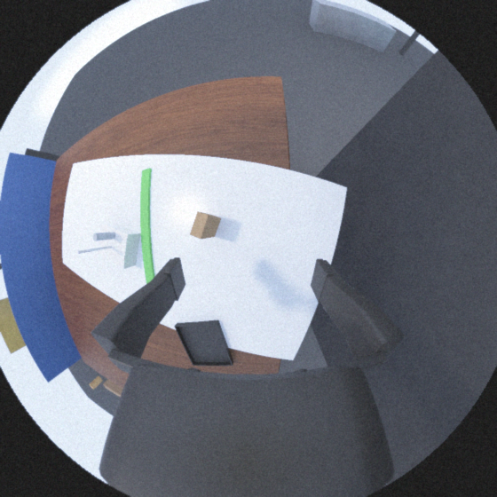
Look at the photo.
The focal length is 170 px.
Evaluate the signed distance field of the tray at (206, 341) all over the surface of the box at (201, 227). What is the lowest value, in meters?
0.124
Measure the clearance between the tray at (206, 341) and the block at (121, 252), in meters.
0.119
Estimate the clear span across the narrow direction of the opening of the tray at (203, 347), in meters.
0.073
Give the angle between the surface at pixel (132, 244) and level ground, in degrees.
90
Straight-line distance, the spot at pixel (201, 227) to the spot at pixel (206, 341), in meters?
0.190
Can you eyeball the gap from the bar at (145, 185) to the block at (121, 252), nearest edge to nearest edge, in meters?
0.005
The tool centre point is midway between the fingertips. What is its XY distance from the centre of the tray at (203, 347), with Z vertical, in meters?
0.174
